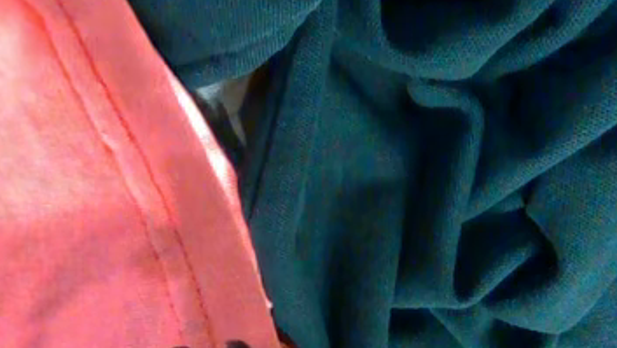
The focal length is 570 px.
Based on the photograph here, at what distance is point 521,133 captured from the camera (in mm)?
156

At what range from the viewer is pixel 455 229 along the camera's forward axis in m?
0.161

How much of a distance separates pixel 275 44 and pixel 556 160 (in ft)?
0.254

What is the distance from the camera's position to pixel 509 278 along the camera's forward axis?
0.171 metres

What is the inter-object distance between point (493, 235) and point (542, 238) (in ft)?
0.039

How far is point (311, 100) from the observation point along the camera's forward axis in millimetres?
140

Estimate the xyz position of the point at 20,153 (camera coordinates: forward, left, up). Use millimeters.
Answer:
(130, 71, 5)

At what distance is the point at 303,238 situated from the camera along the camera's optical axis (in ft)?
0.538

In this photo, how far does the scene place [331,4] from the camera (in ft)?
0.434

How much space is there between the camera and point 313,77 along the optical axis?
0.138 metres

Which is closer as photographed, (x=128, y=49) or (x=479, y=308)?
(x=128, y=49)

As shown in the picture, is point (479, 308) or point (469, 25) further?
point (479, 308)

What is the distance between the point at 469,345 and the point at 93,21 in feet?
0.488

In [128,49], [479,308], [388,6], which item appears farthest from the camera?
[479,308]

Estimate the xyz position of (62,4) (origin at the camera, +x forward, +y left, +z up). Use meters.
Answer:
(0.121, 0.056, 0.039)

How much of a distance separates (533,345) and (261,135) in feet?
0.374

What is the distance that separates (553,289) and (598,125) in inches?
1.76

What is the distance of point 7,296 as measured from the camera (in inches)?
5.33

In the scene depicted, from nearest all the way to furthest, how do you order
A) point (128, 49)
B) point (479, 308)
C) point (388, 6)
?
point (128, 49), point (388, 6), point (479, 308)

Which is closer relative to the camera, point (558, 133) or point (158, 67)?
point (158, 67)

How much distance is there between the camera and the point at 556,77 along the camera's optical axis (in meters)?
0.152

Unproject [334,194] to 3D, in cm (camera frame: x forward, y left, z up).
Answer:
(16.6, -0.7, -0.6)

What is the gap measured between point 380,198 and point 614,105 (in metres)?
0.059
